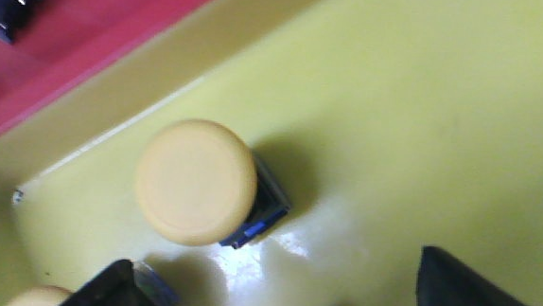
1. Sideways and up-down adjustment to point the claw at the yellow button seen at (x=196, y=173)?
left 1.0 inches, up 0.7 inches
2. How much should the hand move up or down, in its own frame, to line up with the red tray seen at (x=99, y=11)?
up 2.3 inches
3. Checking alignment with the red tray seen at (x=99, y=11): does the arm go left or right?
left
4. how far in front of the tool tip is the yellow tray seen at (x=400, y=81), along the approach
approx. 4.5 inches
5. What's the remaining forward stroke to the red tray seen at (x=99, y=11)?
approx. 5.9 inches
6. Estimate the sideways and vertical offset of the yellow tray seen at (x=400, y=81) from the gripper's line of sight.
right 2.1 inches, up 1.2 inches
